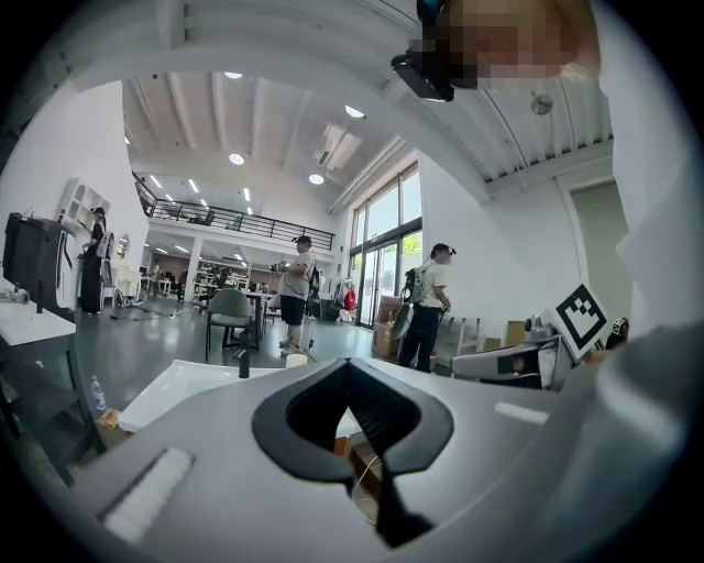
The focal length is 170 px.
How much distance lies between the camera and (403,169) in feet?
13.668

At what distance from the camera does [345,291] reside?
200.66 inches

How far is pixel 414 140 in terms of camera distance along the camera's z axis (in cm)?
128.0

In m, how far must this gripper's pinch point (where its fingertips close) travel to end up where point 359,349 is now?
2.880

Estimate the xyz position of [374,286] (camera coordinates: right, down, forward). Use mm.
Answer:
(783, 232, 4655)

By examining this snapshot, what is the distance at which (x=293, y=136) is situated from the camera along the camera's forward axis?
4522 mm

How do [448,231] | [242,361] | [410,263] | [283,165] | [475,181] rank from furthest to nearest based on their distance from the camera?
1. [283,165]
2. [410,263]
3. [448,231]
4. [475,181]
5. [242,361]

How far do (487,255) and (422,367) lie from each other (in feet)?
5.749

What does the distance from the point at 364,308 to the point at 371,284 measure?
2.505 feet

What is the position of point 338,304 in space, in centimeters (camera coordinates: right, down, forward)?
(-26.9, 82.2, 525.2)

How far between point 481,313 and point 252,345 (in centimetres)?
314.1

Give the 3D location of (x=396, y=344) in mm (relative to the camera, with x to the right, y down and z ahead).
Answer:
(773, 1035, 2434)

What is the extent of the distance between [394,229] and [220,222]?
6.098 metres

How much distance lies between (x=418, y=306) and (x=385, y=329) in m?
0.893

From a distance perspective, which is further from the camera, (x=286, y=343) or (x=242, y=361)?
(x=286, y=343)

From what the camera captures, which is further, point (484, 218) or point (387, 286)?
point (387, 286)

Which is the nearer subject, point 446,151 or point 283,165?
point 446,151

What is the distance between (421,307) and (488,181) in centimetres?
214.2

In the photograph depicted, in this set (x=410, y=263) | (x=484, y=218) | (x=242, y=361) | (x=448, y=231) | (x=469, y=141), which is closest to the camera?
(x=242, y=361)

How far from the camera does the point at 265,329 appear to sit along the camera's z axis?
2.940m

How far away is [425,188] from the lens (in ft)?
10.067

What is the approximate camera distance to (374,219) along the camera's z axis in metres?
5.299

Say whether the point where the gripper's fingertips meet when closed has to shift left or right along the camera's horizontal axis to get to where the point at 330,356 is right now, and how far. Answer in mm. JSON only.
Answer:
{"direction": "left", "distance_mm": 233}

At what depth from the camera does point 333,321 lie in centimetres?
553.2

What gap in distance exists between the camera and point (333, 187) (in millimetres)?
6628

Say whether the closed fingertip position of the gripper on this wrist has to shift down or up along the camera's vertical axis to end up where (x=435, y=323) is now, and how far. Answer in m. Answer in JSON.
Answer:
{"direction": "down", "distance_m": 0.458}

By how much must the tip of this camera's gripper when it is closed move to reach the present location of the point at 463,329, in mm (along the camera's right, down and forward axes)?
(1259, 502, 1446)
